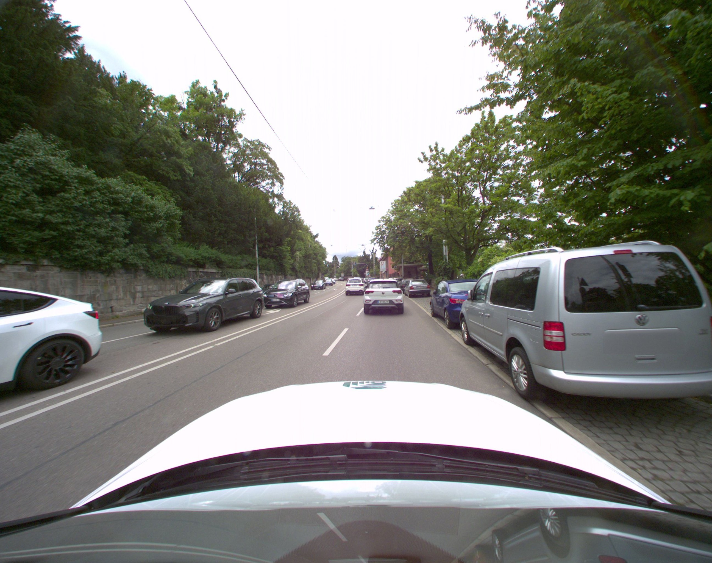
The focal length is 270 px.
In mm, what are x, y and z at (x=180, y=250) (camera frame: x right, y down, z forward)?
(-10798, -1724, 15890)

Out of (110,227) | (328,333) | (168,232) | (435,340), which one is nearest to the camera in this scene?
(435,340)

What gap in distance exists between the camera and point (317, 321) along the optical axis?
9.87 meters

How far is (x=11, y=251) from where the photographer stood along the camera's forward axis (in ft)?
30.2

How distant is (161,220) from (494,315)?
635 inches

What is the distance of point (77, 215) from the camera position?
1008 centimetres

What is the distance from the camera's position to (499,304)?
402 cm

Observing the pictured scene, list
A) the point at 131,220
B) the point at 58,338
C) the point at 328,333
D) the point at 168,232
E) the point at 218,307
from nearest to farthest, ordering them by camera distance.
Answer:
the point at 58,338
the point at 328,333
the point at 218,307
the point at 131,220
the point at 168,232

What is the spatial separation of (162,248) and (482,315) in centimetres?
1611

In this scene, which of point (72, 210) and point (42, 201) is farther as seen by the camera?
point (72, 210)

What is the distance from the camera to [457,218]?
1638 centimetres

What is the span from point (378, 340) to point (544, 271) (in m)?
3.89

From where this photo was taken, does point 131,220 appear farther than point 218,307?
Yes

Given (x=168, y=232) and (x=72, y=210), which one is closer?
(x=72, y=210)

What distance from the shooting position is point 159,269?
14.2 metres

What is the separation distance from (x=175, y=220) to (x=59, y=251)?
5.10m

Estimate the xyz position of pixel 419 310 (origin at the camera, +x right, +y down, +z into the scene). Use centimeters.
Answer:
(284, 144, 1285)

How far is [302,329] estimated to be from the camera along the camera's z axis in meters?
8.36

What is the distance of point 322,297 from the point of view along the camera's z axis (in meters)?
23.5

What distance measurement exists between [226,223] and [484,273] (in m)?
20.5

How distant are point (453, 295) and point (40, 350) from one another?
8.34m

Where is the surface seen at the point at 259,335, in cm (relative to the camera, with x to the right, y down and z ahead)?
(-288, 157, 762)

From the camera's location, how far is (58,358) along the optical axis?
405 centimetres
